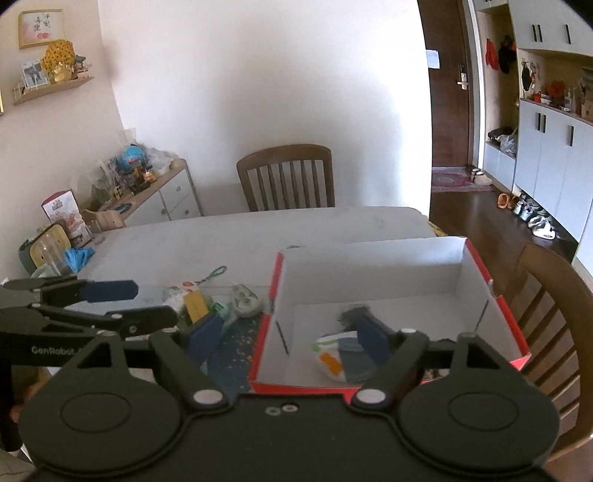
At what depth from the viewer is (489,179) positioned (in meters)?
2.240

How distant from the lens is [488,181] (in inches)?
87.91

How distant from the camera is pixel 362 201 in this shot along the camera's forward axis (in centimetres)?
141.9

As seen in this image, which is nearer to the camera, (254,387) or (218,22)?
(254,387)

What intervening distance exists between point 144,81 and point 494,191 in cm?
304.6

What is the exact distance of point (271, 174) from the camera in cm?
131.5

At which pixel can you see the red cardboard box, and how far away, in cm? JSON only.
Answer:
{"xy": [478, 267], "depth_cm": 29.9}

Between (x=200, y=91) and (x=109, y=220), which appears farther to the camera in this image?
(x=200, y=91)

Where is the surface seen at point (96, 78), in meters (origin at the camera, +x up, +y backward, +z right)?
(0.944, -0.981, -1.052)

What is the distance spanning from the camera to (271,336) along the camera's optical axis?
29.8cm

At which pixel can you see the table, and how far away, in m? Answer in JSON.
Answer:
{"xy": [259, 237], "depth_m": 0.652}

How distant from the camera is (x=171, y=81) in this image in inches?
43.88

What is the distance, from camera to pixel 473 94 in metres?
2.084

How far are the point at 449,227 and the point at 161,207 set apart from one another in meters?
1.919

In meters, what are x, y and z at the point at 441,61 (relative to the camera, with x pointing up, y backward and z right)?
(1.954, -1.996, 1.541)

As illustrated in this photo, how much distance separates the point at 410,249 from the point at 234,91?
3.875ft

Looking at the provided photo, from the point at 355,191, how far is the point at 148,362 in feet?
4.632

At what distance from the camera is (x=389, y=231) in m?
0.582

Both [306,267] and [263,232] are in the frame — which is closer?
[306,267]
